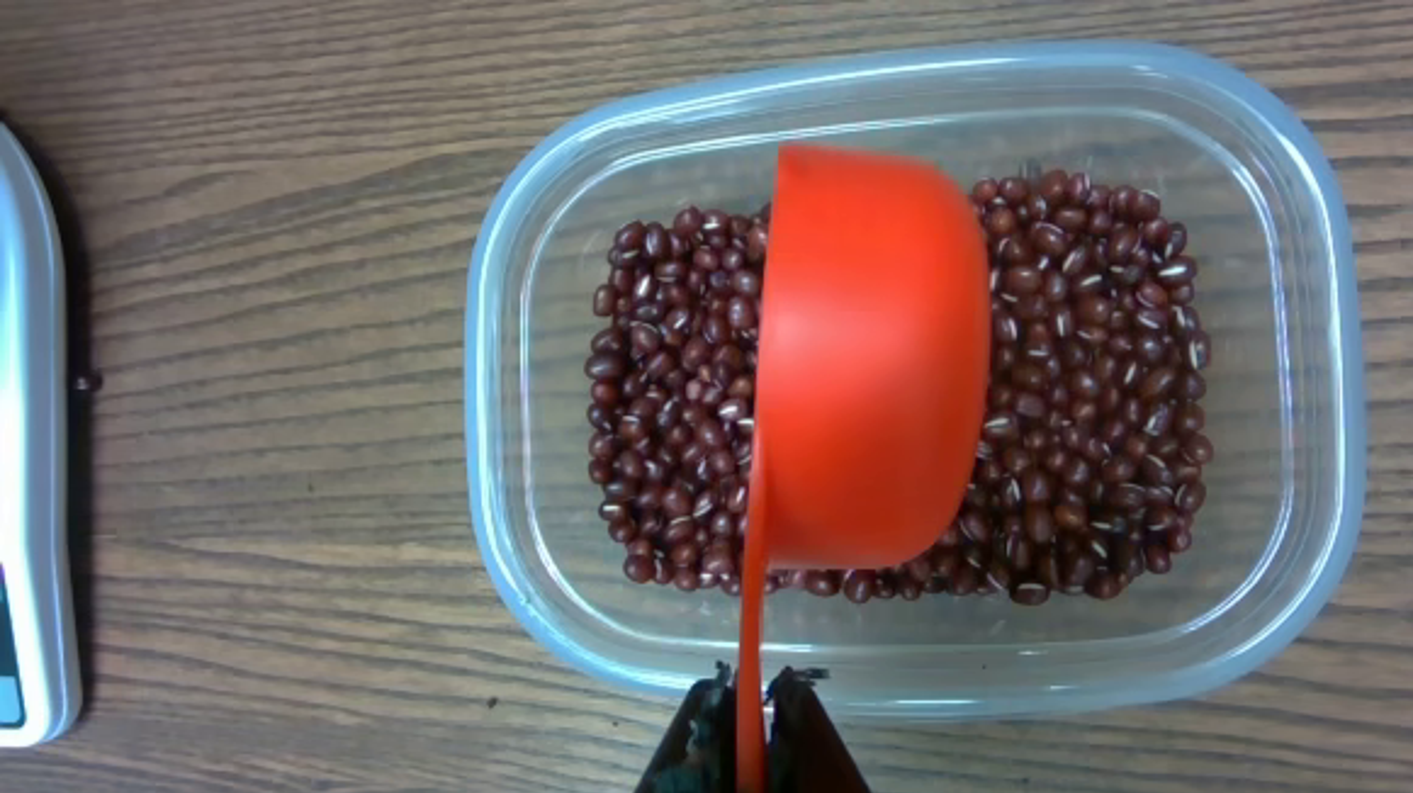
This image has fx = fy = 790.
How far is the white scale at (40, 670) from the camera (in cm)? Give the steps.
Physical span ≈ 17.7 cm
Edges: (40, 181), (40, 740)
Span in pixels = 740 − 181 = 559 px
Depth = focal length × physical span ÷ span in pixels = 790 × 17.7 ÷ 559 = 25.0 cm
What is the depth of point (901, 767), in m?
0.209
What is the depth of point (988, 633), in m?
0.197
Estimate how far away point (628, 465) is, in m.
0.182
